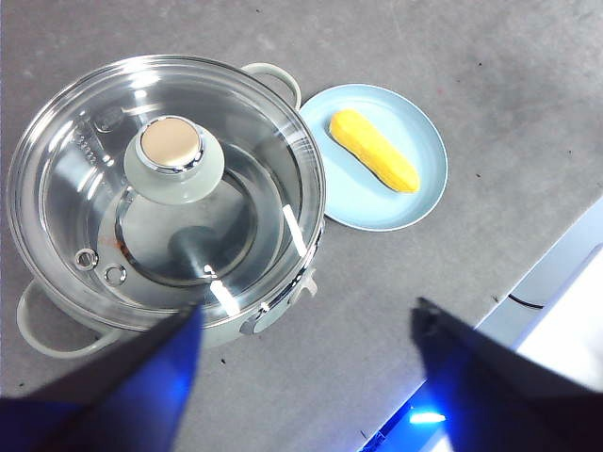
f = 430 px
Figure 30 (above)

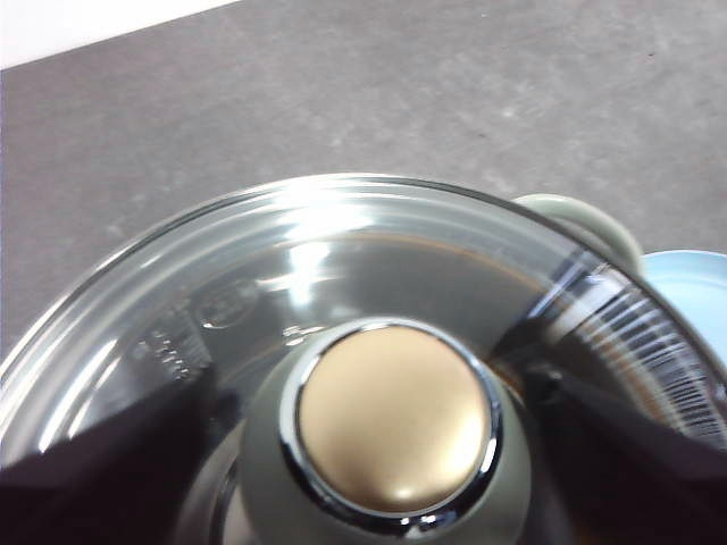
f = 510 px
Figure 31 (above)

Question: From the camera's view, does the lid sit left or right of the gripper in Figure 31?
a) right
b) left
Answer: b)

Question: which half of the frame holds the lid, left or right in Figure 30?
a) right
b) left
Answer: b)

